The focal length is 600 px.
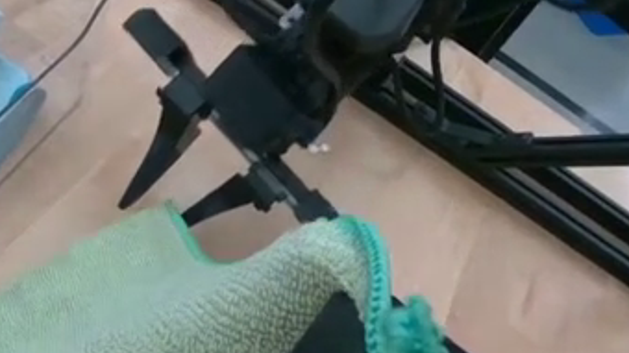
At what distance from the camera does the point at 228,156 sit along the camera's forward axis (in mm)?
474

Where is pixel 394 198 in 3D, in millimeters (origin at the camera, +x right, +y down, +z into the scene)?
(69, 20, 518)

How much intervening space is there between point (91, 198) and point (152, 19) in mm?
132

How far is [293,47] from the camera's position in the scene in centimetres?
34.0

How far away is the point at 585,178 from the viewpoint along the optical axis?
0.638 m

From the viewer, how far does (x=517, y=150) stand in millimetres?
537

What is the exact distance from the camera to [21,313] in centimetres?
33.5

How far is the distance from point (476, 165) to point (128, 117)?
31.3cm

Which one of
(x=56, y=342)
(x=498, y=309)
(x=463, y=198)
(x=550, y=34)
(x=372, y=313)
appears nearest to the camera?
(x=372, y=313)

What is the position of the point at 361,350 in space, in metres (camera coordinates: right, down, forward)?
(0.006, 0.024, 0.081)

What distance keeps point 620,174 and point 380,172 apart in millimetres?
320

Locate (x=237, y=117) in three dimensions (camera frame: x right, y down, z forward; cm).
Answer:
(-4.3, -3.3, 33.8)

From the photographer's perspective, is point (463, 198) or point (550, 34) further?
point (550, 34)

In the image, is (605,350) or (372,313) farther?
(605,350)

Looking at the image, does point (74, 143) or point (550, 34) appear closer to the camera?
point (74, 143)

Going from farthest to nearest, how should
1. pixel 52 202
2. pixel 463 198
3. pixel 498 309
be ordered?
1. pixel 463 198
2. pixel 498 309
3. pixel 52 202

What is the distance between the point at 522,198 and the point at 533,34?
2268mm

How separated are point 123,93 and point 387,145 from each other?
0.769 feet

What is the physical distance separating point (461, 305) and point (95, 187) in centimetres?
29.5

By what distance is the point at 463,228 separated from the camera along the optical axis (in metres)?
0.530

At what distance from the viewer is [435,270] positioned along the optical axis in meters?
0.490

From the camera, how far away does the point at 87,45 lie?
1.588ft

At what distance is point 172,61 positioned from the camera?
35.8 centimetres
